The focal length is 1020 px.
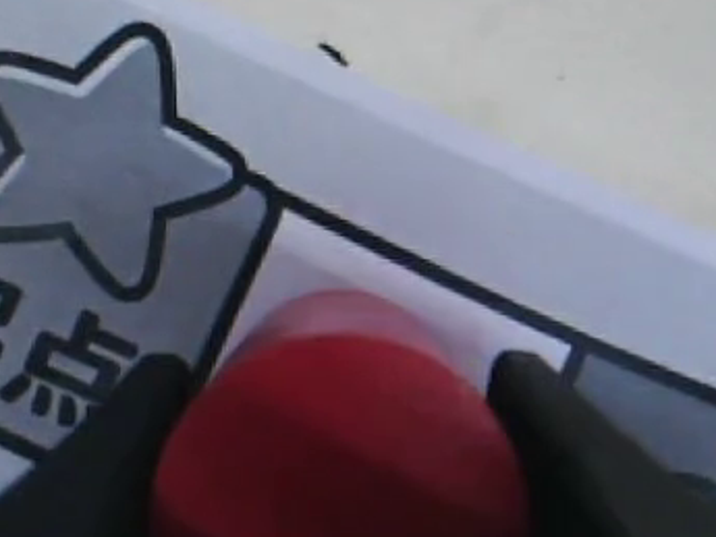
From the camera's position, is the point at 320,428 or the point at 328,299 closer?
the point at 320,428

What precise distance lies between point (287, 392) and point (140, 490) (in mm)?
15

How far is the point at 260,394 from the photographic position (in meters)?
0.094

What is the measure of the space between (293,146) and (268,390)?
0.058 m

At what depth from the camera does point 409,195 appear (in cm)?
14.5

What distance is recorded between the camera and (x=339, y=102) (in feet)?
0.474

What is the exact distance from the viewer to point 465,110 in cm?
14.5

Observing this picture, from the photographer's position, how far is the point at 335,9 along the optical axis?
0.144 meters

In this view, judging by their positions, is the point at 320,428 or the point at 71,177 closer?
the point at 320,428

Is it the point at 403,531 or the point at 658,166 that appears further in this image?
the point at 658,166

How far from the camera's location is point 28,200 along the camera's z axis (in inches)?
5.67

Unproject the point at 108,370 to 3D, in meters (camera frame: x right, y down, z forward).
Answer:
(-0.035, 0.014, 0.146)

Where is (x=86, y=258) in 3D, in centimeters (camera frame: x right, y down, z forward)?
(-3.9, -0.1, 14.5)

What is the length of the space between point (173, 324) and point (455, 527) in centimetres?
6.4

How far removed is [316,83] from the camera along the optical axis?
5.68 inches

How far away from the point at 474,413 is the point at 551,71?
0.067 m

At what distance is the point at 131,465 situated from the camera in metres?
0.090

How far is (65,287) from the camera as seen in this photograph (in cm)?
14.5

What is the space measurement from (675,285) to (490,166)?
0.031 m

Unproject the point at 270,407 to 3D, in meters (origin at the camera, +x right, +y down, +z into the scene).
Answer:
(-0.008, 0.013, 0.094)

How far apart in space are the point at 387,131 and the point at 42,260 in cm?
5.3
